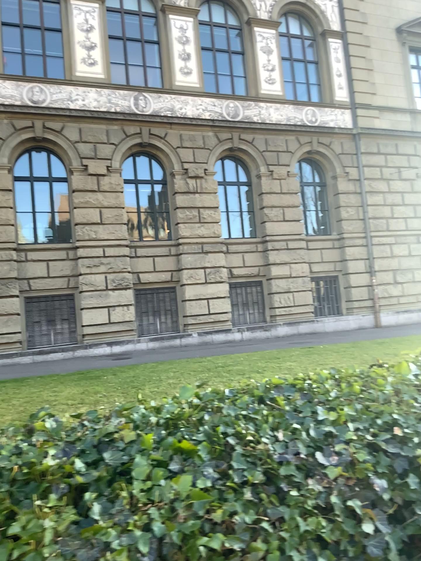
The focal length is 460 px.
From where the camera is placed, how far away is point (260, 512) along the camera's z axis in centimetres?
119

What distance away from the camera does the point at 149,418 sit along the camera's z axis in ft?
5.24

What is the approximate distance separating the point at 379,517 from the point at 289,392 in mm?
569

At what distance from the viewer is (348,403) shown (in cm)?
167

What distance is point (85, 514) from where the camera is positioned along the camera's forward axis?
3.78ft

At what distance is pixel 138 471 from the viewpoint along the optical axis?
1.28 m

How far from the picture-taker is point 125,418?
1645mm

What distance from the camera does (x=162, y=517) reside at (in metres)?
1.14

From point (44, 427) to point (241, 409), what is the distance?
2.14 ft

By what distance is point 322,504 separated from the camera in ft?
4.08

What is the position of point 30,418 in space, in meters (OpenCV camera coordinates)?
(-0.62, 0.50, 1.62)

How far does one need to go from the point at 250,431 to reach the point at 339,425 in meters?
0.31

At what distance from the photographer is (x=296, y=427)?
4.92ft

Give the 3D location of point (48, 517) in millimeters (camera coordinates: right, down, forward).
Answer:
(-388, 584, 1117)

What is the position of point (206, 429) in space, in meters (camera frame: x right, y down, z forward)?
(-0.01, 0.49, 1.47)
